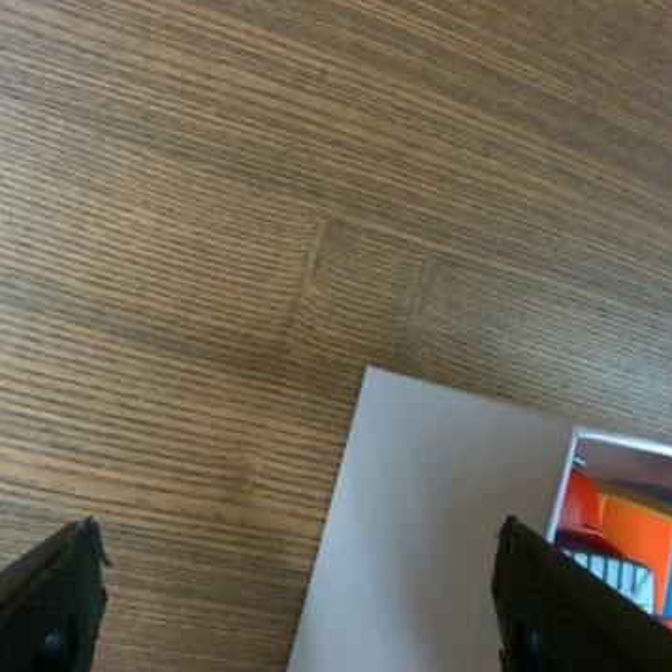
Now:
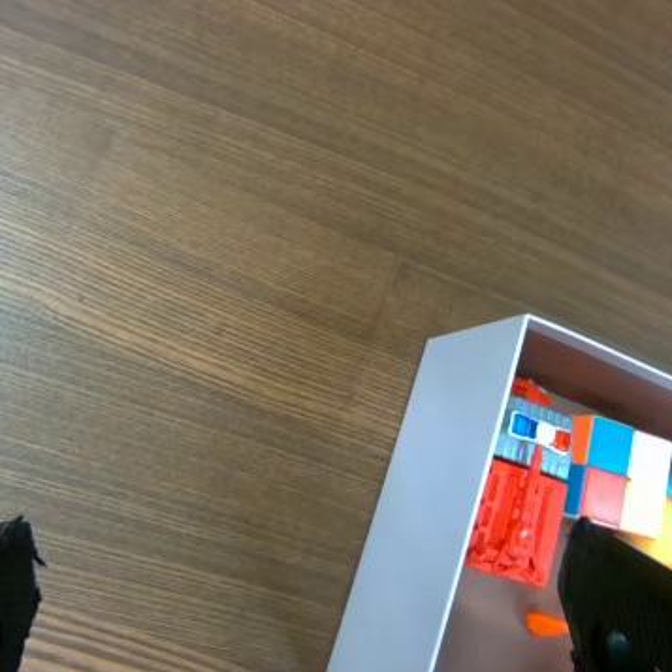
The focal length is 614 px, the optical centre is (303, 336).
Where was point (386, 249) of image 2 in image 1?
[302, 195]
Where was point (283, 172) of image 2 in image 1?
[83, 49]
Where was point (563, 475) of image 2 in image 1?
hidden
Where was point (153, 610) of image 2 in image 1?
out of view
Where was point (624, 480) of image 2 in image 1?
out of view
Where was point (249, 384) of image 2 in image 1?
[45, 478]
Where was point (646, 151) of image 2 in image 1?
out of view
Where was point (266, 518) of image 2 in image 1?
out of view
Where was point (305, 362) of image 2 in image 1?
[153, 424]
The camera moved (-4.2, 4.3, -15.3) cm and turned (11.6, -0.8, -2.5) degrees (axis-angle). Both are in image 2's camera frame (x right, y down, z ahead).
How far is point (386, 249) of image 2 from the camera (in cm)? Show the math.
Match in image 1: (302, 195)
Lens distortion: small
Corrected for the turn = (302, 195) rotated by (-11.6, 0.8, 2.5) degrees = (314, 322)
Parallax in y = 322 − 249 = 73 px
Pixels from centre = 322 − 336 = -14 px
Depth = (focal length × move down − pixels from centre × move ahead) / parallax = (614 × 4.3 − (-14) × (-15.3)) / 73 = (2640.2 − 214.2) / 73 = 2426 / 73 = 33.2 cm
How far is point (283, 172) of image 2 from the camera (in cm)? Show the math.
Match in image 1: (83, 49)
Lens distortion: small
Corrected for the turn = (83, 49) rotated by (-11.6, 0.8, 2.5) degrees = (117, 182)
Parallax in x = 117 − 283 = -166 px
Pixels from centre = 117 − 303 = -186 px
Depth = (focal length × move right − pixels from centre × move ahead) / parallax = (614 × (-4.2) − (-186) × (-15.3)) / (-166) = (-2578.8 − 2845.8) / (-166) = -5424.6 / (-166) = 32.7 cm
